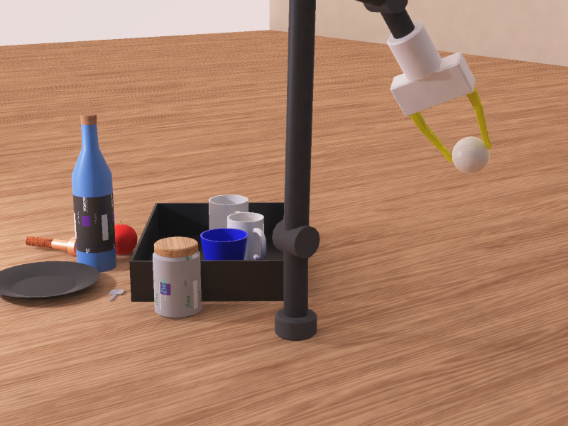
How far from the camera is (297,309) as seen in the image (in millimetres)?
1539

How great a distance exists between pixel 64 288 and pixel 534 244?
96.8cm

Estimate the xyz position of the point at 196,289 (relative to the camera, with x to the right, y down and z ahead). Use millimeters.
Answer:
(-148, 129, 1631)

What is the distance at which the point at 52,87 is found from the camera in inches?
169.37

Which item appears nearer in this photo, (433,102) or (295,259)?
(295,259)

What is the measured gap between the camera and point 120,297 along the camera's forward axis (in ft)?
5.681

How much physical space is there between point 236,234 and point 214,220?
14.5cm

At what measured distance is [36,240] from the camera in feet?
6.520

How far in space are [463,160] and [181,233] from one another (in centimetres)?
66.8

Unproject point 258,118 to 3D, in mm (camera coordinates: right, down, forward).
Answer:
(-94, -342, 3516)

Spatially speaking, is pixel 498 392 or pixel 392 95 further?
pixel 392 95

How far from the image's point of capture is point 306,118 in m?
1.464

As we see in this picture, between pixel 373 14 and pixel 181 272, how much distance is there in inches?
191.88

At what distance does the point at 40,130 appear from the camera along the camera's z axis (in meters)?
3.308

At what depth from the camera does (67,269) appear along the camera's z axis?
184.9cm

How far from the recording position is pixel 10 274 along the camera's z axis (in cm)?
181.6

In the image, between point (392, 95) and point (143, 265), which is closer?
point (143, 265)
